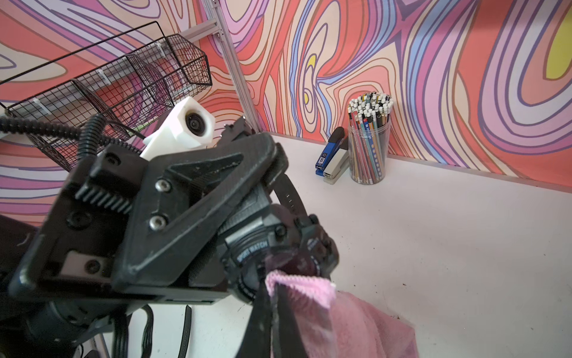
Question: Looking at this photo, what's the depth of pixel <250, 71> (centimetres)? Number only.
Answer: 71.7

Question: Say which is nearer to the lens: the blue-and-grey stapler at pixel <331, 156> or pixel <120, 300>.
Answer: pixel <120, 300>

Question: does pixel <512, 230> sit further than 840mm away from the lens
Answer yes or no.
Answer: No.

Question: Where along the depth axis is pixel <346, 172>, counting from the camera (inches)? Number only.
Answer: 21.9

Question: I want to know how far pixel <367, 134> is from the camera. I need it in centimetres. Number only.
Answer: 41.8

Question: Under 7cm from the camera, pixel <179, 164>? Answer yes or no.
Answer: No.

